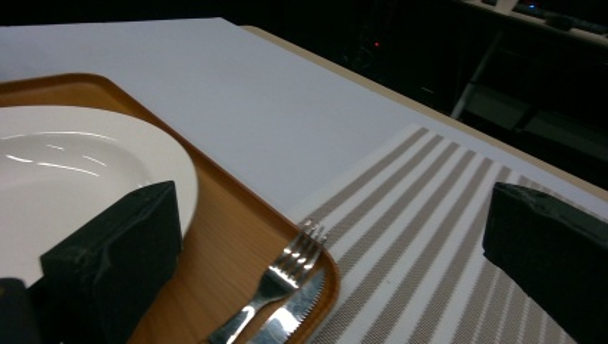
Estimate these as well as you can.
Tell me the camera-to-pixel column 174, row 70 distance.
17.2 inches
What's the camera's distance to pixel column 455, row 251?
10.5 inches
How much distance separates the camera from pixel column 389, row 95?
20.5 inches
